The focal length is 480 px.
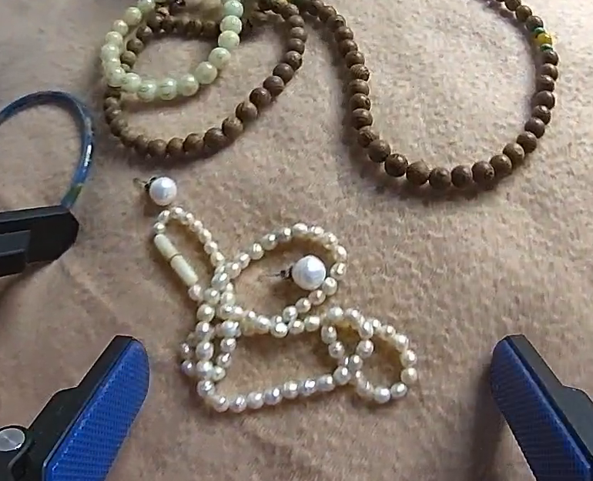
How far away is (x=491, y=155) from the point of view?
5.26 inches

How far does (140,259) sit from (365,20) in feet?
0.377

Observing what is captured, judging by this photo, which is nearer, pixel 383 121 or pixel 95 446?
pixel 95 446

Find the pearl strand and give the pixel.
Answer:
(284,315)

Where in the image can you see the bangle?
(30, 153)

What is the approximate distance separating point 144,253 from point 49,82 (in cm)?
9.8

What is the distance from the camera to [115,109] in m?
0.153

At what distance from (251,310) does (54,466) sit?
0.070m

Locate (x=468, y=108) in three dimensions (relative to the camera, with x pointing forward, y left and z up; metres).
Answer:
(0.140, -0.055, 0.042)

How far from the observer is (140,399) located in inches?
4.47

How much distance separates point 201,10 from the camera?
17.3 cm

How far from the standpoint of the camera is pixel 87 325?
13.2 centimetres

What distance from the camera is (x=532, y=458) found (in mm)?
83

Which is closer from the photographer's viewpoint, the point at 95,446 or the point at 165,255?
the point at 95,446

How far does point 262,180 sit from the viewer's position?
0.141m

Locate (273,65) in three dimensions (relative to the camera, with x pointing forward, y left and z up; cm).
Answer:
(15.7, 0.8, 6.0)

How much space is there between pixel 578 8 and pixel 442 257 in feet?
0.417

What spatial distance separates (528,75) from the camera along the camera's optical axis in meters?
0.142

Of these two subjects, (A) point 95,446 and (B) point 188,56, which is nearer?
(A) point 95,446
